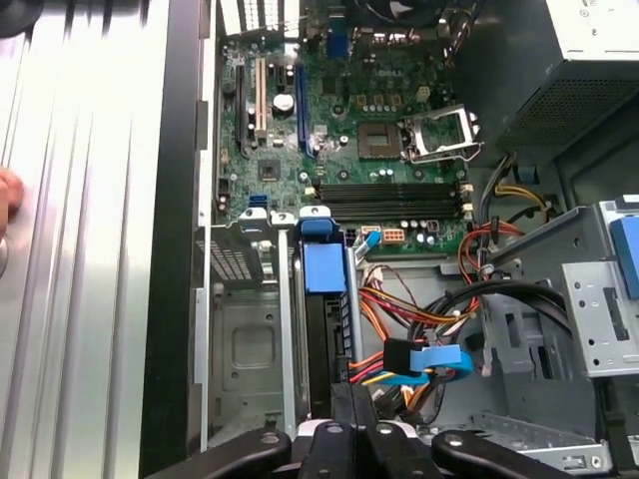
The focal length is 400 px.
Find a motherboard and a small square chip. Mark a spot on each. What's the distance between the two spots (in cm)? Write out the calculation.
Motherboard: pixel (318, 129), depth ~ 40.0 cm
Small square chip: pixel (270, 170), depth ~ 38.1 cm
Gap across the image ~ 6.4 cm
Depth gap = 40.0 - 38.1 = 1.9 cm
Total distance = sqrt(gap across the image**2 + depth gap**2) = sqrt(6.4**2 + 1.9**2) = 6.7 cm
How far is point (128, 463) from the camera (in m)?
0.32
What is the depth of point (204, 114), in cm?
22.1
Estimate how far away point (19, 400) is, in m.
0.32
